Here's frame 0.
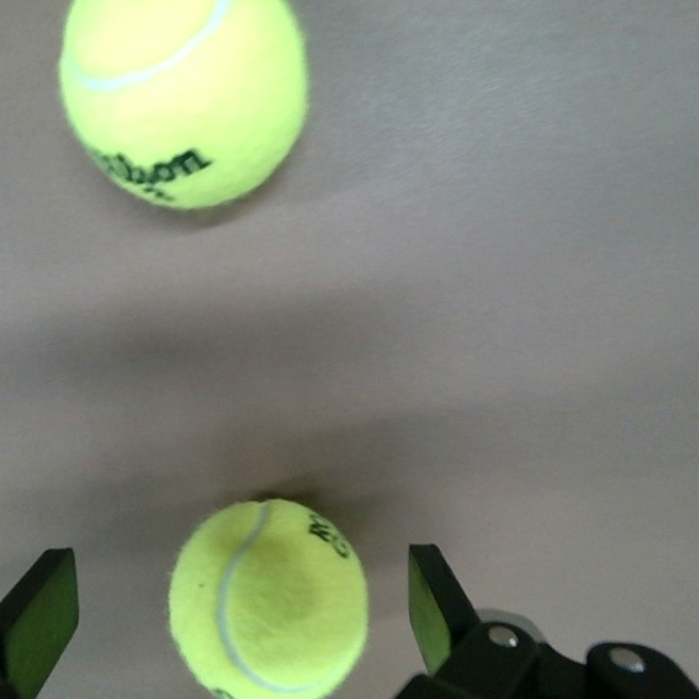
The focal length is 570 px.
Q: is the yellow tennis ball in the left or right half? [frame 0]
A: Left.
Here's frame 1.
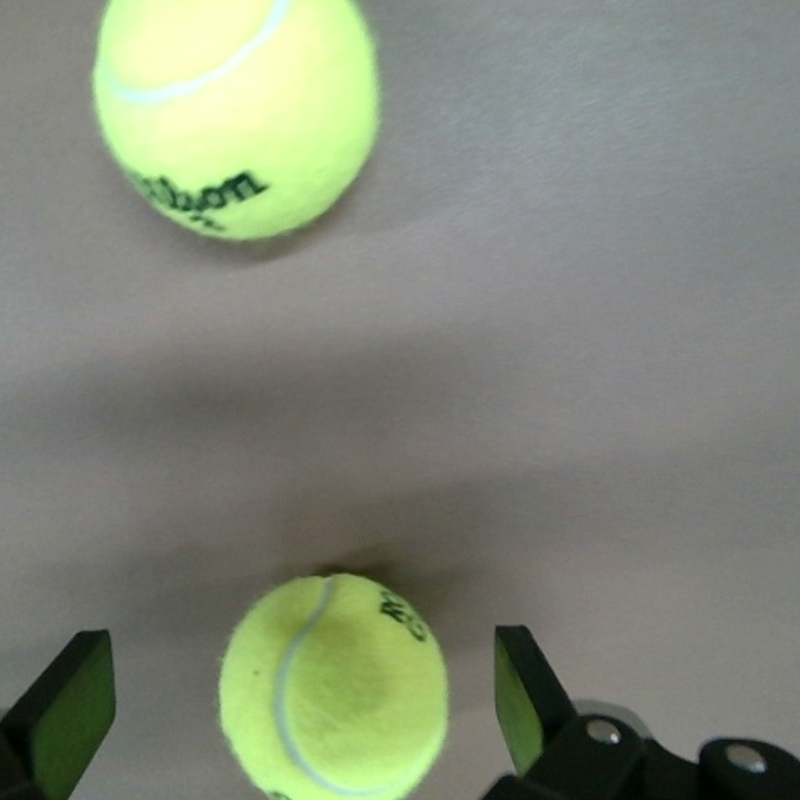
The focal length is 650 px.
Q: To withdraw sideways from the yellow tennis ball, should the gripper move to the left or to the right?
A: Right.
